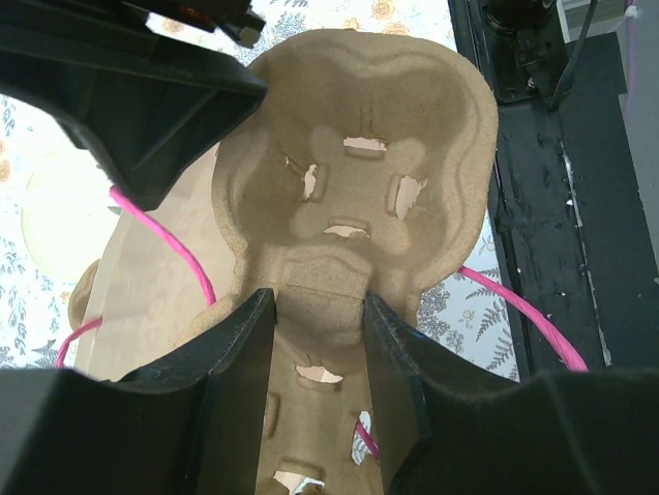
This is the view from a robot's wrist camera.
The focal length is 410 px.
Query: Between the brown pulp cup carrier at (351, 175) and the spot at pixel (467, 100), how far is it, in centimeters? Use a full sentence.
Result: A string stretched from the spot at pixel (467, 100) to the brown pulp cup carrier at (351, 175) would measure 6.1cm.
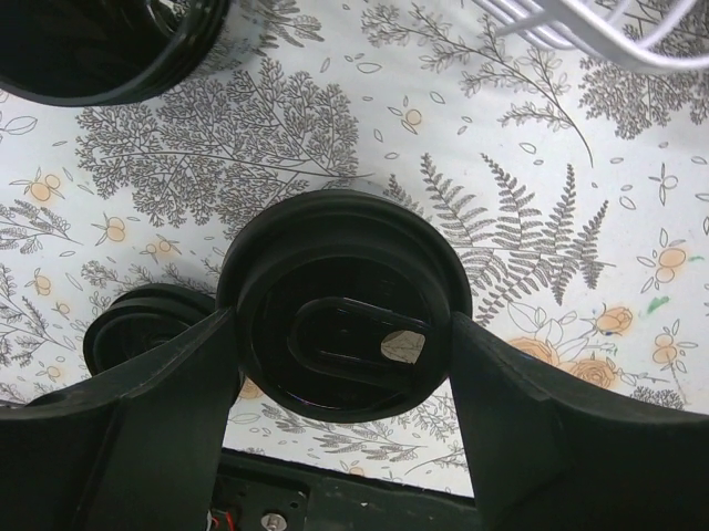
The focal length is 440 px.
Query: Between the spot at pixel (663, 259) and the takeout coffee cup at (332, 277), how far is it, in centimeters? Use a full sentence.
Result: A string stretched from the takeout coffee cup at (332, 277) to the spot at pixel (663, 259) would measure 19.8cm.
